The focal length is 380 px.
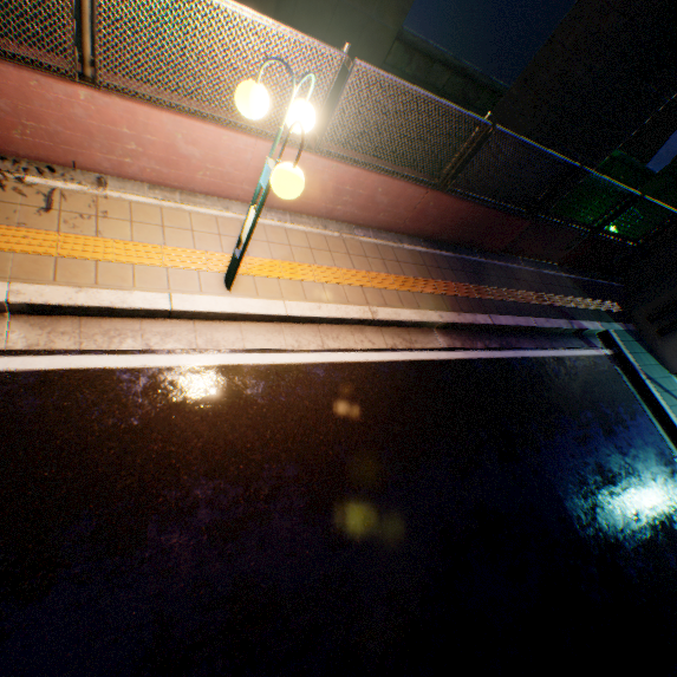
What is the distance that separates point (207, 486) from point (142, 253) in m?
2.69

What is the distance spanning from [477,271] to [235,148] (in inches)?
208

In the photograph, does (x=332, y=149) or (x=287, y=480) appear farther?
(x=332, y=149)

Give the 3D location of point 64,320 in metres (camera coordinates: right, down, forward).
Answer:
(-2.71, -0.17, 3.69)

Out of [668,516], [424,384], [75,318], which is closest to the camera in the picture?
[75,318]

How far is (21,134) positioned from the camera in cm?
400

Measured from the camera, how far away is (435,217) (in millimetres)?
7041

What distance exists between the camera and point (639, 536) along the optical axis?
597 centimetres

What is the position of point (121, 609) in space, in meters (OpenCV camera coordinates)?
(-1.62, 2.02, 2.76)

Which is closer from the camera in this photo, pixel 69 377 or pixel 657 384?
pixel 69 377

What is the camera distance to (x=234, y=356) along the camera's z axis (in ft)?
14.4

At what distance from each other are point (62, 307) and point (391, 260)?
189 inches

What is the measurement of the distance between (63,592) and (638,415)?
1001 centimetres

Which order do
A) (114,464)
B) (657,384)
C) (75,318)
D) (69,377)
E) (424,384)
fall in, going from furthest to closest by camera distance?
(657,384), (424,384), (75,318), (69,377), (114,464)

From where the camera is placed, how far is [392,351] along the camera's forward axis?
5675mm

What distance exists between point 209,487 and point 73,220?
325cm

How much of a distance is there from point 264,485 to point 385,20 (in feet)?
63.5

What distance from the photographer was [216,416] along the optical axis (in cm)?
390

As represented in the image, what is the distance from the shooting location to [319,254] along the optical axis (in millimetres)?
5785

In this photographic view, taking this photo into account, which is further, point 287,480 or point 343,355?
point 343,355

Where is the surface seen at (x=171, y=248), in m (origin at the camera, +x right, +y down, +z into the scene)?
(-2.01, -1.08, 4.53)

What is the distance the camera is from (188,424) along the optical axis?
3718mm

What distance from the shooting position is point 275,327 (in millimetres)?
4866
